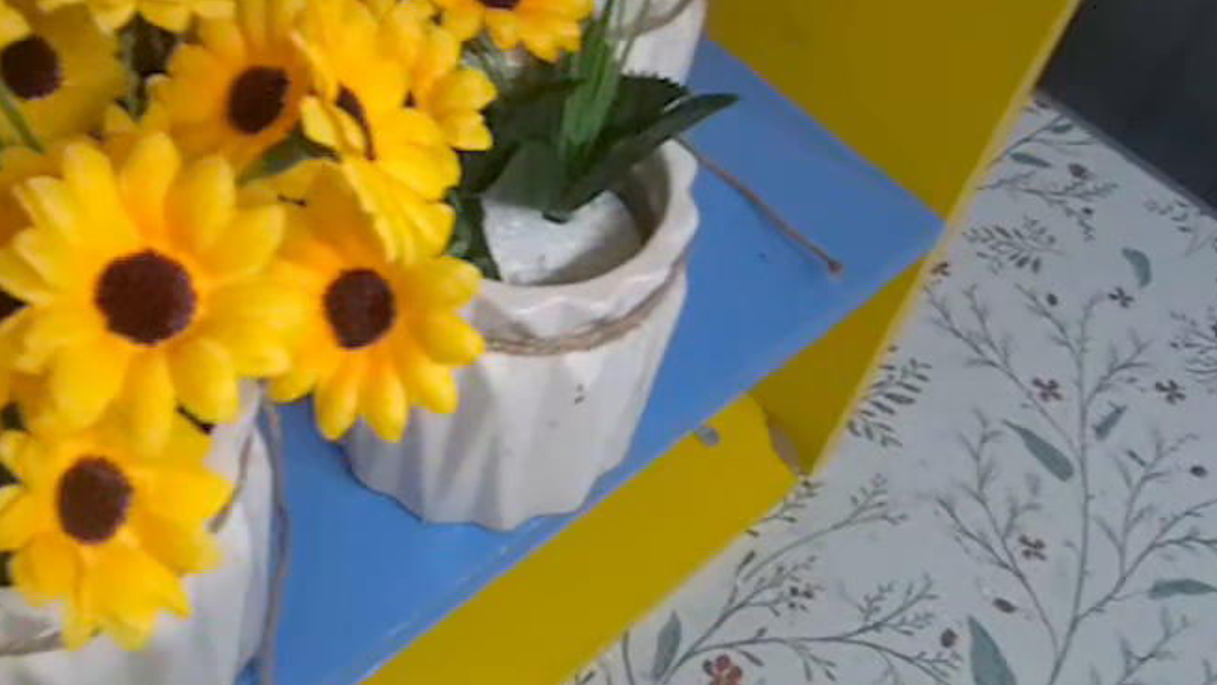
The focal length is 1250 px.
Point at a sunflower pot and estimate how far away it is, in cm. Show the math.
Location: (501, 462)
Edge pixels: (419, 516), (697, 216)
Span in the image = sqrt((697 - 419)**2 + (516 - 216)**2) = 409 px
Physical span ~ 9.7 cm
Depth = focal length * physical span / span in the image = 1250 * 9.7 / 409 = 29.6 cm
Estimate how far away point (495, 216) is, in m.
0.300
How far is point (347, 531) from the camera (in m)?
0.311
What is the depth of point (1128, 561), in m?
0.513
